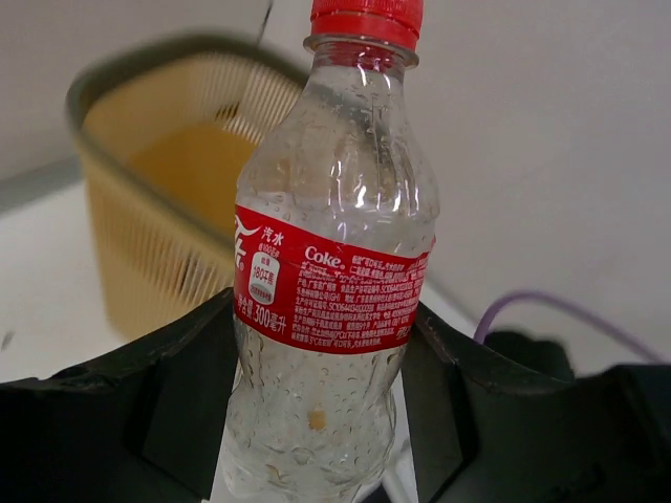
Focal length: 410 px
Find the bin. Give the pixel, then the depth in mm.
(148,241), 313 millimetres
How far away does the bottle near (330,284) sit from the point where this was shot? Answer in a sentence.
The bottle near (330,284) appears at a camera distance of 97 millimetres.
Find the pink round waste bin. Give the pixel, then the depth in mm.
This photo doesn't show any pink round waste bin.
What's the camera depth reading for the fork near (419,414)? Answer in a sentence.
There isn't a fork in this view.
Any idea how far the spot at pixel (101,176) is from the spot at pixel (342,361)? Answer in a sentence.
A string stretched from the spot at pixel (101,176) to the spot at pixel (342,361) would measure 262 millimetres.
